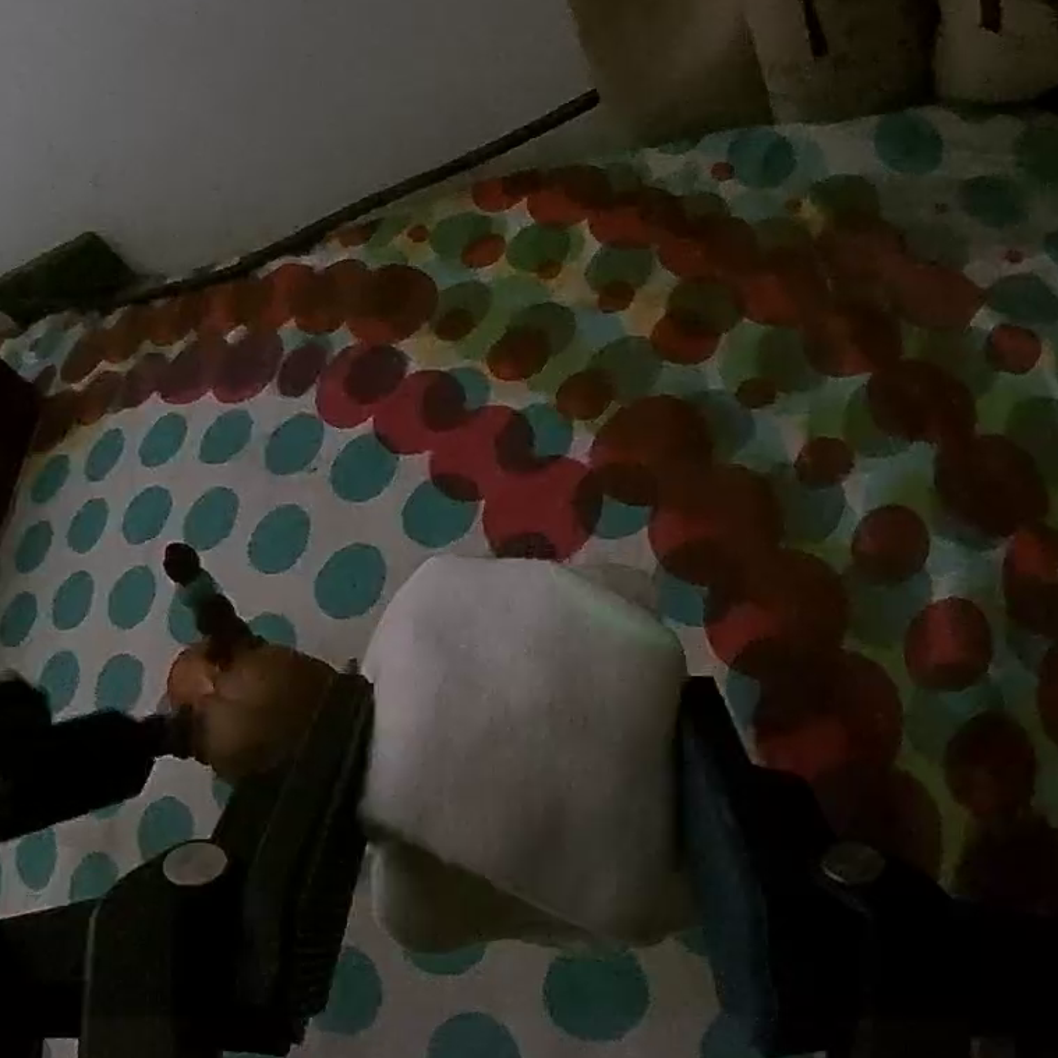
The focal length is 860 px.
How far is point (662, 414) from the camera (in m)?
0.24
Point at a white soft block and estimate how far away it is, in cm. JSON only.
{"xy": [527, 694], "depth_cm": 10.8}
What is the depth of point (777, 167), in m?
0.27
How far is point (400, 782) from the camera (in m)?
0.10
